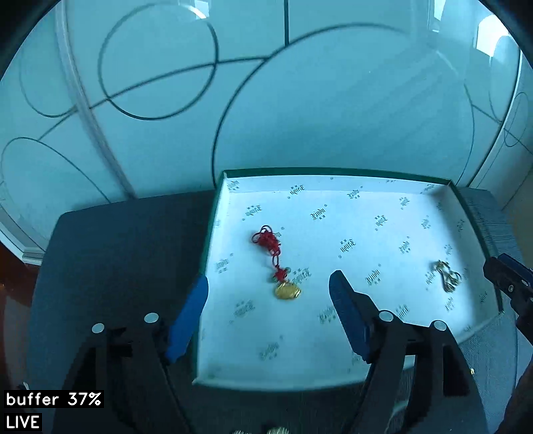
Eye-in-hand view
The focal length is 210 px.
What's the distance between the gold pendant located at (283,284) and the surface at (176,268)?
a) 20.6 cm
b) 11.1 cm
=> b
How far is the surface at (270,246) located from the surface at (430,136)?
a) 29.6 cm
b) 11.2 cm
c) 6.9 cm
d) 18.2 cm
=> a
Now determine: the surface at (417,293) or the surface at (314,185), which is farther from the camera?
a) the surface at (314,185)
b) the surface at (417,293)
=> a
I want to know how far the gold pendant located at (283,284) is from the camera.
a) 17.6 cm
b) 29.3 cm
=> a
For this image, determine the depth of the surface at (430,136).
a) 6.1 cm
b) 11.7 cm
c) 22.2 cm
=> c
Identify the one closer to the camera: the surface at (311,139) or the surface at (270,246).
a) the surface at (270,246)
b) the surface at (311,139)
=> a
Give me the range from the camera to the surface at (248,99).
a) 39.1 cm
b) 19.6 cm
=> b
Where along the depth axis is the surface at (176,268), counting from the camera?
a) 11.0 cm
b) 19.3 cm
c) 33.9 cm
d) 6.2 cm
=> b
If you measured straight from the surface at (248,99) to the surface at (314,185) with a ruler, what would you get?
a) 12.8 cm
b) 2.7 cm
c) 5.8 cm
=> a
